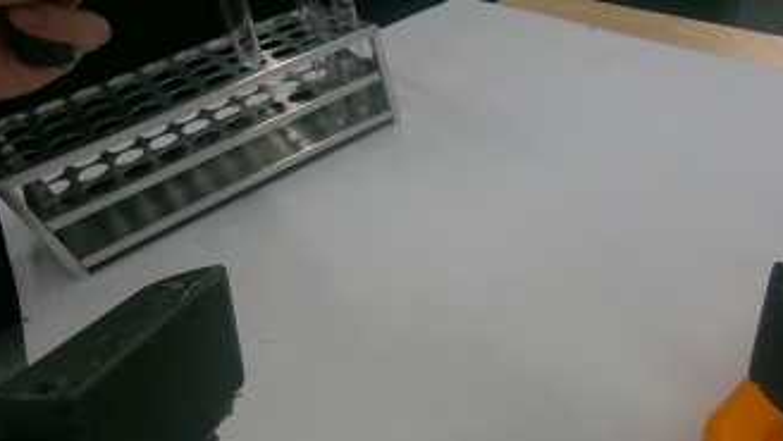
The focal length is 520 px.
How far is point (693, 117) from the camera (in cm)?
34.1
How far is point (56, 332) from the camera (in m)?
0.289
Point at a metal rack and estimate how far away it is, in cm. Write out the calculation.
Location: (185, 110)
Edge pixels: (12, 209), (386, 69)
Apparent span = √((386 − 12)² + (209 − 69)²) = 399 px
True span ≈ 24.1 cm
Distance = focal length × true span ÷ apparent span = 520 × 24.1 ÷ 399 = 31.4 cm
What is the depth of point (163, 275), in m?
0.310
